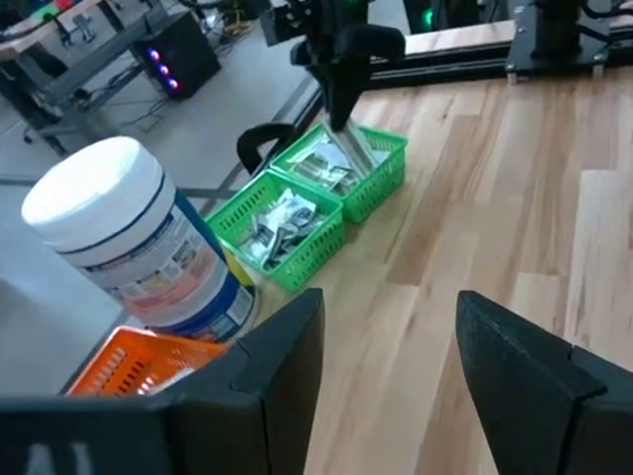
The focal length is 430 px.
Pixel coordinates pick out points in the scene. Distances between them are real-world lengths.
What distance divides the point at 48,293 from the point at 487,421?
2.700m

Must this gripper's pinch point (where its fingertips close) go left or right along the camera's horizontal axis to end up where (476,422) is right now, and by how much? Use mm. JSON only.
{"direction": "right", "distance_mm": 100}

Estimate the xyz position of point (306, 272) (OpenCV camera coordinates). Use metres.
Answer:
(-0.010, 0.038, 0.467)

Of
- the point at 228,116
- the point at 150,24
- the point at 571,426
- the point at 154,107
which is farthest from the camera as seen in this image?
the point at 154,107

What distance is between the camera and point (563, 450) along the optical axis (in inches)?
2.31

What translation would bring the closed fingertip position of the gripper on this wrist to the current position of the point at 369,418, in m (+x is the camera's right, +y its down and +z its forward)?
(0.023, 0.129, 0.237)

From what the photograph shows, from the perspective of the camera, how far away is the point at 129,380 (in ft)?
1.507

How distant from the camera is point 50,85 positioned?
3063mm

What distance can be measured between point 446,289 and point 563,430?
35.2 cm

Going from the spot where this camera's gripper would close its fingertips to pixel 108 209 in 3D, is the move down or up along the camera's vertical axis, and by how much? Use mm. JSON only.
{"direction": "up", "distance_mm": 41}

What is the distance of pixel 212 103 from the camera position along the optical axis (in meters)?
3.293

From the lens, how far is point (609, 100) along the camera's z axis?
1.579ft

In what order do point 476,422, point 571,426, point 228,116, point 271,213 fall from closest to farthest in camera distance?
point 571,426, point 476,422, point 271,213, point 228,116

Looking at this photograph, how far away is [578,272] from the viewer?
1.164ft

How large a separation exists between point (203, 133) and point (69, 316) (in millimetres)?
1432

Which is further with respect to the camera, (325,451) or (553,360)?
(325,451)

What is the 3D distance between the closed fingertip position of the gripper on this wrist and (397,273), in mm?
333

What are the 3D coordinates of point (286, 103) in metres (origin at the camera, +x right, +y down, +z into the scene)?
(-0.186, -0.871, 2.818)

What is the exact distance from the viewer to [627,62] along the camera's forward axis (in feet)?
1.665

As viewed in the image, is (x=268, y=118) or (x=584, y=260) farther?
(x=268, y=118)

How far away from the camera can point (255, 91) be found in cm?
314.1

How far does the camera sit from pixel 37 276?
2516 mm

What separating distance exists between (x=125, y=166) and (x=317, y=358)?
0.983 ft

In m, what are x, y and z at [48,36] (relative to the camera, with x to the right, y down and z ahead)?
(-1.752, -1.321, 2.971)

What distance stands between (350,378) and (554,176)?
0.303m

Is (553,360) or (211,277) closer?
(553,360)

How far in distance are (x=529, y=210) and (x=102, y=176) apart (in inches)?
15.42
